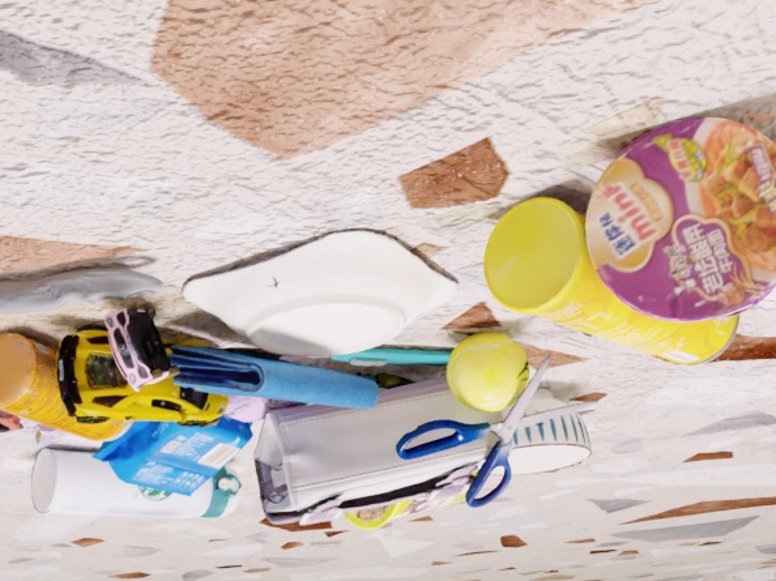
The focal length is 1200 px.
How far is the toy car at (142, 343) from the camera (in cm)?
82.3
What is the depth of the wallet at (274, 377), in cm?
90.0
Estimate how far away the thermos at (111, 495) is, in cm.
127.3
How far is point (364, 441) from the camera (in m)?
0.995
